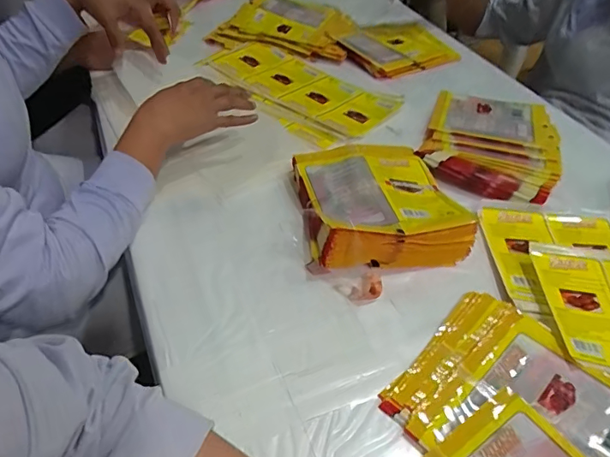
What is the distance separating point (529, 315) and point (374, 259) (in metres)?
0.171

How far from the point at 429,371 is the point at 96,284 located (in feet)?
1.123

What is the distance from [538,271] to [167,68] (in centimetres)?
68.9

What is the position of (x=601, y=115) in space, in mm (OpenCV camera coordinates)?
(576, -221, 945)

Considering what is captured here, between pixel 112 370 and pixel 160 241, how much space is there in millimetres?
239

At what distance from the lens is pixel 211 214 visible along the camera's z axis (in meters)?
0.602

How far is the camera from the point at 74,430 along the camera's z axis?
283 mm

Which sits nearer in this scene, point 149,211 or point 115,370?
point 115,370

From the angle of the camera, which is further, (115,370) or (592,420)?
(592,420)

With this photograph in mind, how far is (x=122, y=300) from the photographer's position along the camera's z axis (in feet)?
2.250

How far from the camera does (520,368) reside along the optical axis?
0.460 meters

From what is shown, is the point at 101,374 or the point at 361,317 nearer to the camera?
the point at 101,374

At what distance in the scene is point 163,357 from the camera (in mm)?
449

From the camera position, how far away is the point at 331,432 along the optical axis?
1.352 feet

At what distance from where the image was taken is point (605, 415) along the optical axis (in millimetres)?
424

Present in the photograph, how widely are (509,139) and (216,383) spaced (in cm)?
55.8

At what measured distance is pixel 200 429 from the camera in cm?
32.8

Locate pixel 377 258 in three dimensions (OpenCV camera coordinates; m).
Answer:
(0.082, 0.034, 0.550)

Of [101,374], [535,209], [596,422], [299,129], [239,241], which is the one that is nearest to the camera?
[101,374]

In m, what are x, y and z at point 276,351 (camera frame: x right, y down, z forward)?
(-0.028, 0.118, 0.468)

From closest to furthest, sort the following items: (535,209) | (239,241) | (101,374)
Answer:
(101,374) → (239,241) → (535,209)

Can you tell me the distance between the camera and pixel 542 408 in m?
0.433

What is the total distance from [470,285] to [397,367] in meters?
0.143
